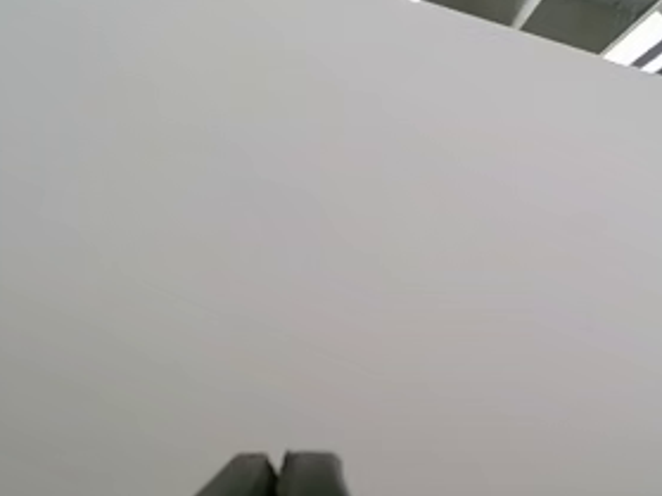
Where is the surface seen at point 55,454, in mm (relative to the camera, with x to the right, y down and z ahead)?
(-148, 111, 505)

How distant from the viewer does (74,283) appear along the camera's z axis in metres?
0.503

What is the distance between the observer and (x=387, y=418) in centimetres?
49.8

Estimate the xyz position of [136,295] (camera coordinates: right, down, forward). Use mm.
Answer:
(-104, 25, 501)

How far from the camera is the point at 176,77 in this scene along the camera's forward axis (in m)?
0.498

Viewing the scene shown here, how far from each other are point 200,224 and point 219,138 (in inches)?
1.85

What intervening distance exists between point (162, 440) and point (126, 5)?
0.234 metres

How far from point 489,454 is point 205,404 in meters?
0.156

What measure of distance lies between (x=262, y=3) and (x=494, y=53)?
128 mm

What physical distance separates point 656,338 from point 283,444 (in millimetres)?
211

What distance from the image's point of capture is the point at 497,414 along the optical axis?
496mm

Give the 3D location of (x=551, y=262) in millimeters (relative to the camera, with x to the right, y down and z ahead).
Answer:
(120, 8, 493)

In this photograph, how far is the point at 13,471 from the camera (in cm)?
50.6

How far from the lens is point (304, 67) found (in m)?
0.495

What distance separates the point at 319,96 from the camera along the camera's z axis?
0.495 meters

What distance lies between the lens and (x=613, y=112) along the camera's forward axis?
1.606 ft

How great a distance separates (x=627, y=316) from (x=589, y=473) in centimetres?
8.8

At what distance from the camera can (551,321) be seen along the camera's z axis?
494mm
